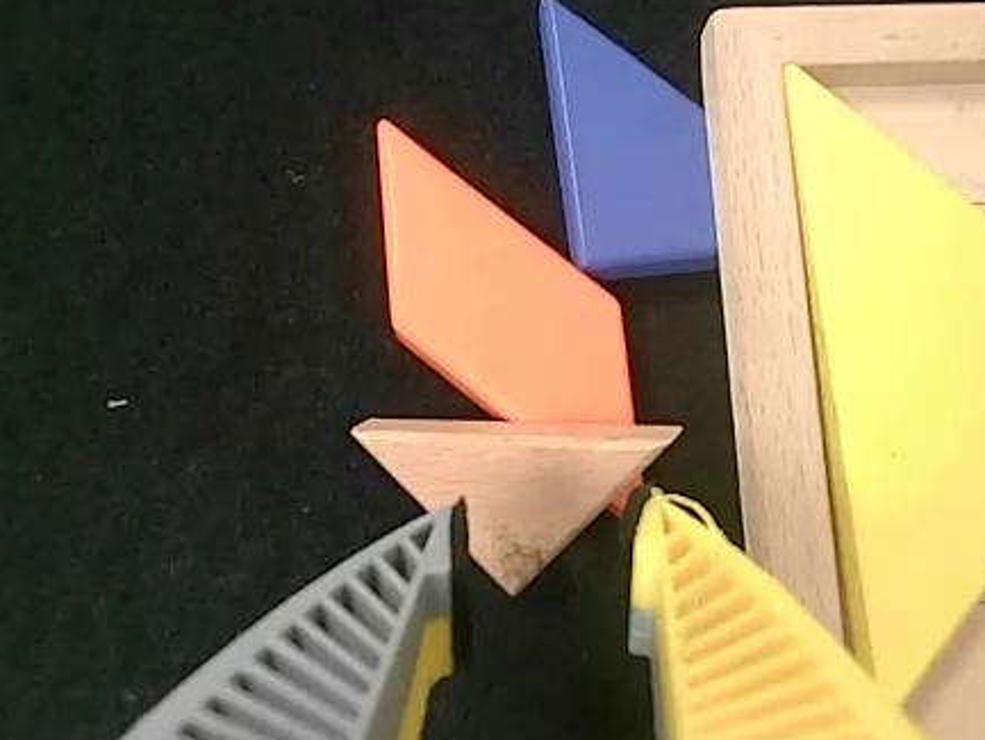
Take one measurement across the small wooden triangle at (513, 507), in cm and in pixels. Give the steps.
Actual size ≈ 2.5 cm
Edges: (511, 593), (516, 424)
Size in pixels = √((516 - 511)² + (593 - 424)²) = 169 px
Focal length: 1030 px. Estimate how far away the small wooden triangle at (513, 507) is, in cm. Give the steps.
Depth = focal length × actual size / size in pixels = 1030 × 2.5 / 169 = 15.2 cm
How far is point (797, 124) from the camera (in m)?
0.162
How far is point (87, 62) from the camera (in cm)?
17.5
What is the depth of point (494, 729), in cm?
14.9
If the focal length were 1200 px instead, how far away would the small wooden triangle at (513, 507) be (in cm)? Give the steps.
Depth = focal length × actual size / size in pixels = 1200 × 2.5 / 169 = 17.8 cm
